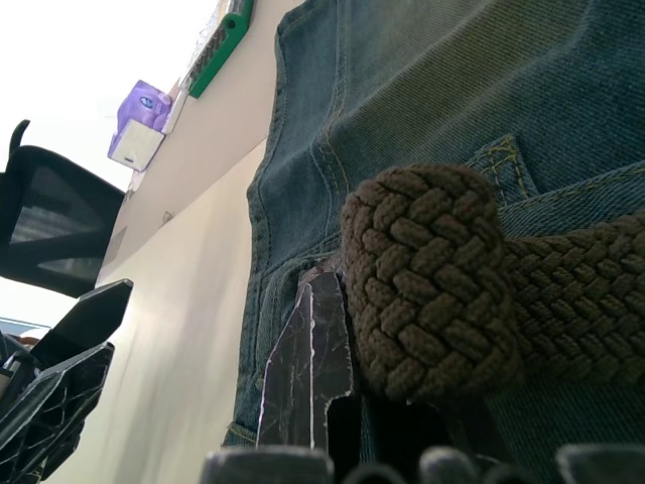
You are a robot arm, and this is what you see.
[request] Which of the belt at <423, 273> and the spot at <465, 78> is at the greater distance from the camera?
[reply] Comparing the spot at <465, 78> and the belt at <423, 273>, the more distant object is the spot at <465, 78>.
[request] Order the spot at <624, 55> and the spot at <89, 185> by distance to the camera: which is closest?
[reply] Of the spot at <624, 55> and the spot at <89, 185>, the lower depth value goes to the spot at <624, 55>.
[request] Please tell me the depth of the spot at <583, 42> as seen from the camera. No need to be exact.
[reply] The estimated depth of the spot at <583, 42> from the camera is 111 millimeters.
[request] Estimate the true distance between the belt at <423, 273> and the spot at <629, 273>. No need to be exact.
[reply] The spot at <629, 273> lies at a distance from the belt at <423, 273> of about 43 millimeters.
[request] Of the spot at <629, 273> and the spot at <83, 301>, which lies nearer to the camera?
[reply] Out of the spot at <629, 273> and the spot at <83, 301>, closest to the camera is the spot at <629, 273>.
